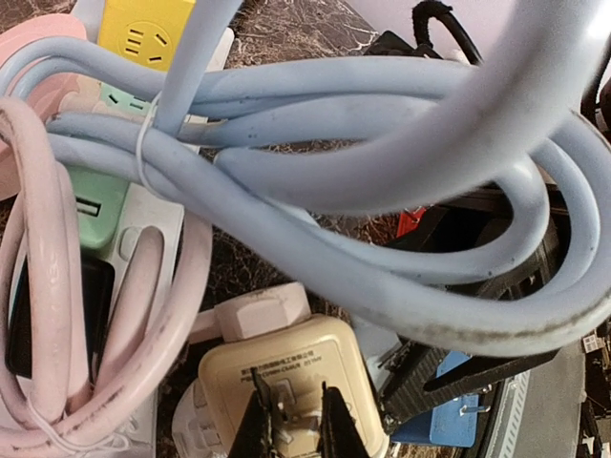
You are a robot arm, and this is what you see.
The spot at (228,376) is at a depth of 9.3 cm.
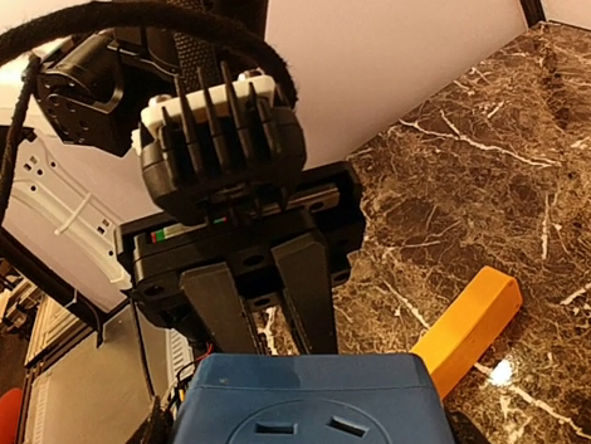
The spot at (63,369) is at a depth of 72.1 cm.
